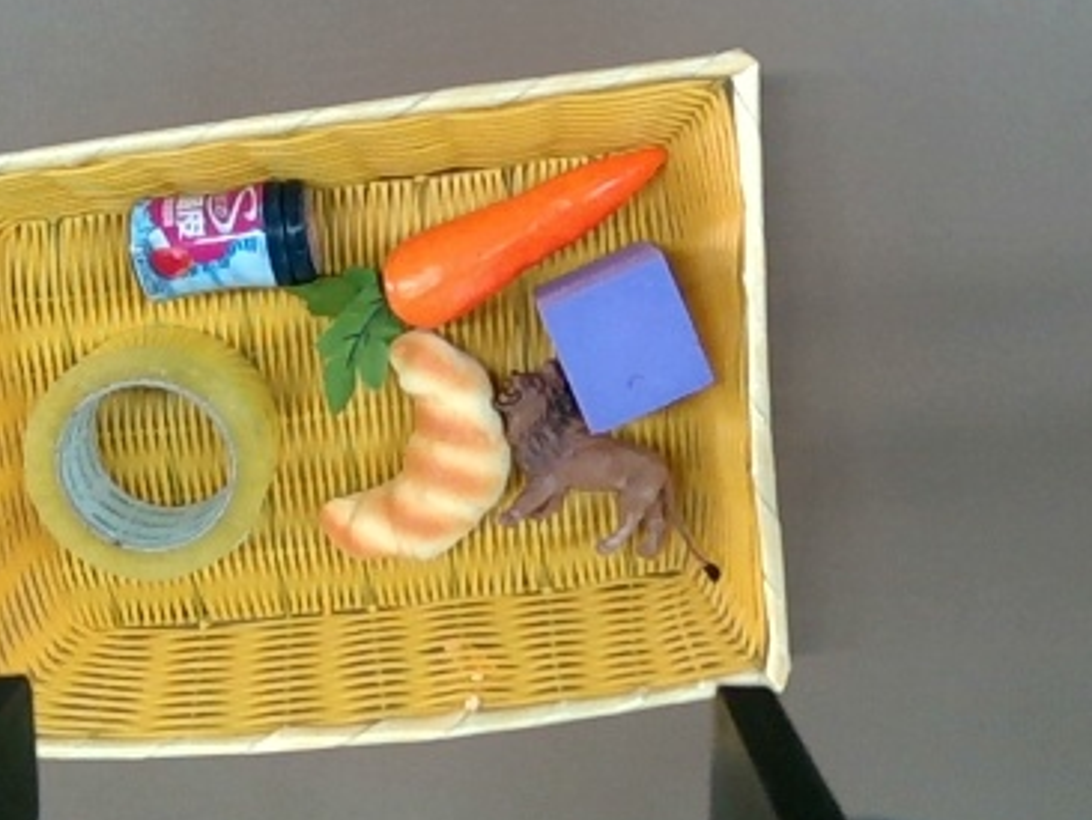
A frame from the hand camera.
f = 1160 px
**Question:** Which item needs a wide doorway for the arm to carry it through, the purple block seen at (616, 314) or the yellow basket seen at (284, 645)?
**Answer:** the yellow basket

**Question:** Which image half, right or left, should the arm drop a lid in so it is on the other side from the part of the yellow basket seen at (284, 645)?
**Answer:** right

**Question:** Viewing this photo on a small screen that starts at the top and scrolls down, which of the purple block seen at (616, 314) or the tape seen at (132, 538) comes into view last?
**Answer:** the tape

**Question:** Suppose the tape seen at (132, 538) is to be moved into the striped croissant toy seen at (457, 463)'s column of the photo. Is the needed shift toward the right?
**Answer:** yes

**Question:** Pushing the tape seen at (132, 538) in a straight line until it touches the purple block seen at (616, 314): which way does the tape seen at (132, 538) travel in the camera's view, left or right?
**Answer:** right

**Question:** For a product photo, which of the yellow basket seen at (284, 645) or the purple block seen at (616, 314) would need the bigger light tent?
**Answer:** the yellow basket

